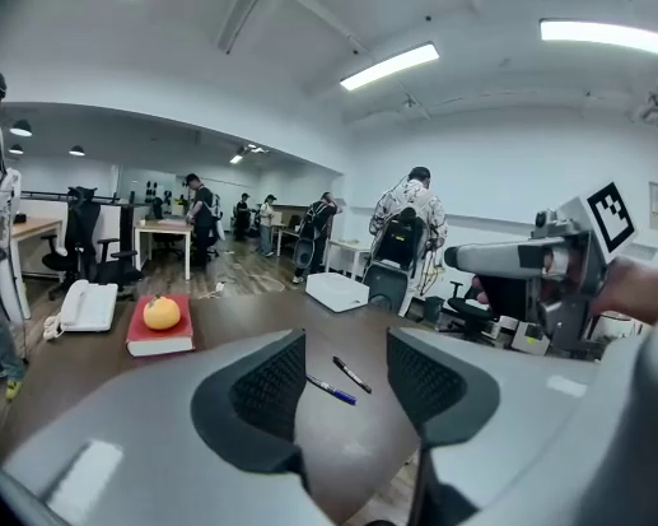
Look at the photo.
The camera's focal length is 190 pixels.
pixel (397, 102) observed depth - 2337 mm
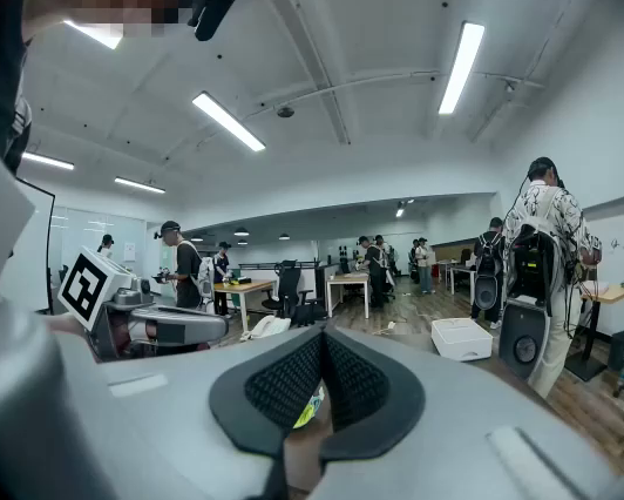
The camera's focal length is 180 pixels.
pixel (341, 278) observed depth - 3511 mm
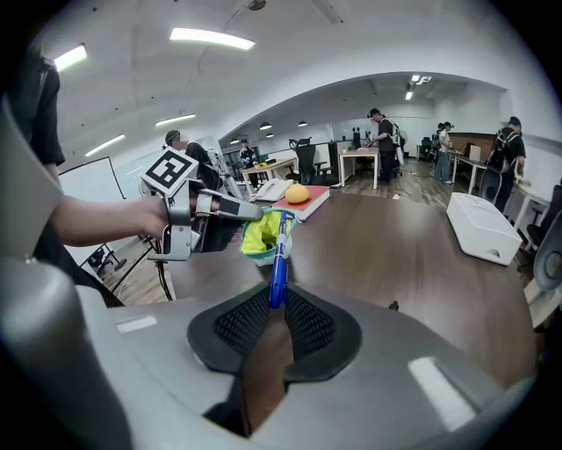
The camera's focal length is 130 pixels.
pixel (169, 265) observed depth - 425 mm
